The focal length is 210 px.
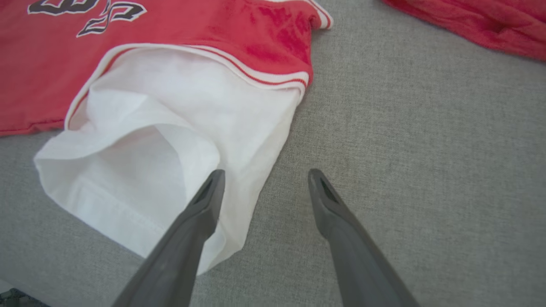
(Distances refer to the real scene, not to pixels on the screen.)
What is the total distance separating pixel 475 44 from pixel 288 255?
185mm

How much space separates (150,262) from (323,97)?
0.385ft

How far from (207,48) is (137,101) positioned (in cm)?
4.9

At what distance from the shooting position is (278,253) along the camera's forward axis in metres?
0.110

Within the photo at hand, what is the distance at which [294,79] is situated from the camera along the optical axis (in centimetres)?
11.7

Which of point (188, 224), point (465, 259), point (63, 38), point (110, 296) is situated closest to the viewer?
point (188, 224)

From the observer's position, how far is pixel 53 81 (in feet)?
0.514

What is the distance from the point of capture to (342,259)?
0.068 metres

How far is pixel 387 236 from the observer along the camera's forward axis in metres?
0.104

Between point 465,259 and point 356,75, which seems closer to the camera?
point 465,259

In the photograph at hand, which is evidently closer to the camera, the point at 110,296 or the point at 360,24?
the point at 110,296

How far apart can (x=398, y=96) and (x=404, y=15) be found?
72mm

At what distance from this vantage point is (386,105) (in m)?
0.124

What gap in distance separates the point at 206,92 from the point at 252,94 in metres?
0.025

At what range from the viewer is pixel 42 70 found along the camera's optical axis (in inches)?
6.41

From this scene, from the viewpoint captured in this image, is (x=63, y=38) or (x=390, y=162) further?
(x=63, y=38)

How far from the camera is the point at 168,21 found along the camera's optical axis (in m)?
0.152

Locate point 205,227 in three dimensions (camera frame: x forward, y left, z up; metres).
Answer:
(0.077, 0.024, -0.028)

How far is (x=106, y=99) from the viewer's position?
111 mm

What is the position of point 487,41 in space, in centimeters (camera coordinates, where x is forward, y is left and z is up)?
(13.2, -14.6, 7.5)

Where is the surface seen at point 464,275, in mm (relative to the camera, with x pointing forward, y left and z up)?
(98, -95, -61)

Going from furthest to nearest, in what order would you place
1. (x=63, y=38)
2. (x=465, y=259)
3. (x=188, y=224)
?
(x=63, y=38)
(x=465, y=259)
(x=188, y=224)

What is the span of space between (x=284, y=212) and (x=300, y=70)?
0.080m
